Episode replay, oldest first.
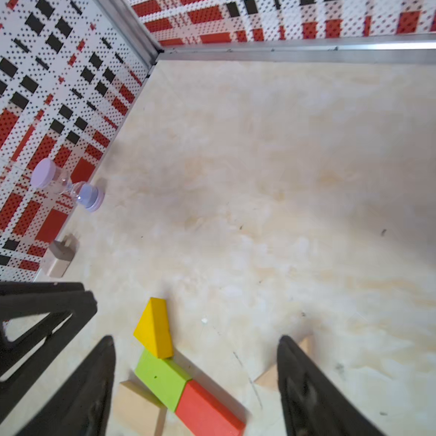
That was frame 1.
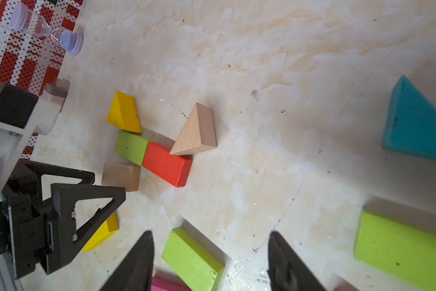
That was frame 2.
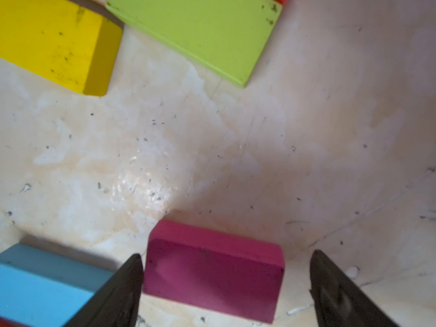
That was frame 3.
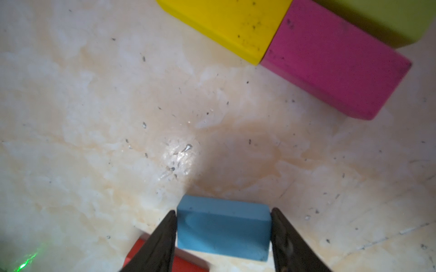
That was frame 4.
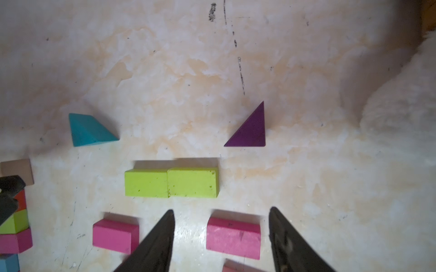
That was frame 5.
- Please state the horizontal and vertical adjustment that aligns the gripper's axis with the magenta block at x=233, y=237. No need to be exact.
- 2 centimetres right / 8 centimetres down.
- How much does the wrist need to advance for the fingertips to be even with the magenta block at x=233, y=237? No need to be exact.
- 4 centimetres.
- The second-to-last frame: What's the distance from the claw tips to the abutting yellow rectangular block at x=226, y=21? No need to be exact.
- 10 centimetres.
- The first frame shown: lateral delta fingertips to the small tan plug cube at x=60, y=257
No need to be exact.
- 21 centimetres left.
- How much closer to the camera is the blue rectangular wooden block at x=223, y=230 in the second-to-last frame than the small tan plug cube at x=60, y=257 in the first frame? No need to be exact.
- 30 centimetres.
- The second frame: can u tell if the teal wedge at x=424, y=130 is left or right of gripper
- Right.
